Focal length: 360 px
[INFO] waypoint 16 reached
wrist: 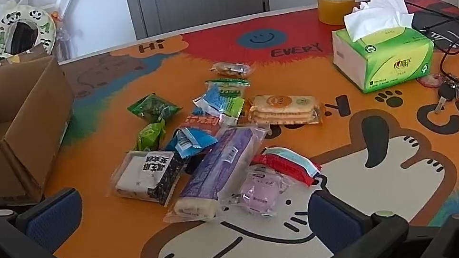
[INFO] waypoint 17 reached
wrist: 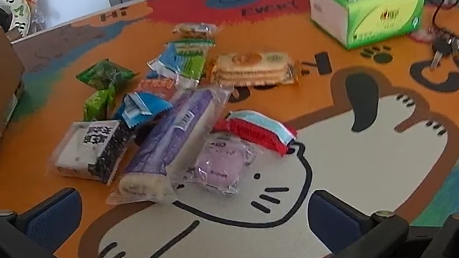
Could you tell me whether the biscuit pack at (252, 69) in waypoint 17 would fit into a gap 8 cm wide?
Yes.
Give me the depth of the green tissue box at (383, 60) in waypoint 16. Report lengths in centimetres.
41.8
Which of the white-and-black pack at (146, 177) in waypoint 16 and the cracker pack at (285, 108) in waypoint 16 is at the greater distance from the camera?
cracker pack
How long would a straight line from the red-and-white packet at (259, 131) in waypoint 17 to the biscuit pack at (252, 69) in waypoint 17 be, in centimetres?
8.8
